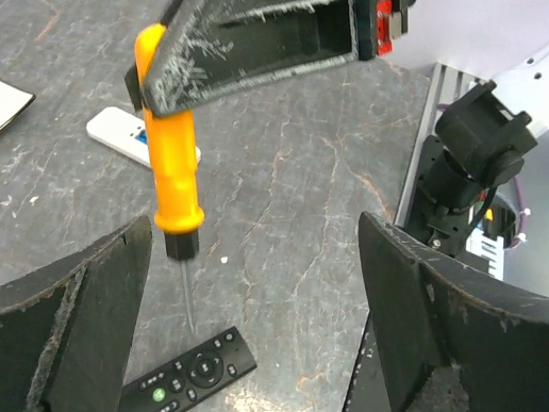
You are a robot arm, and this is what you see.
### how far left or right do the fingers have to go to be in line with the black remote
Use centimetres.
left: 7.0 cm

### how far left or right do the fingers have to go to be in line with the remote control at x=115, y=128
Use centimetres.
left: 16.1 cm

### Along the gripper's forward direction, how far do the fingertips have left to the remote control at x=115, y=128, in centimetres?
26.5 cm

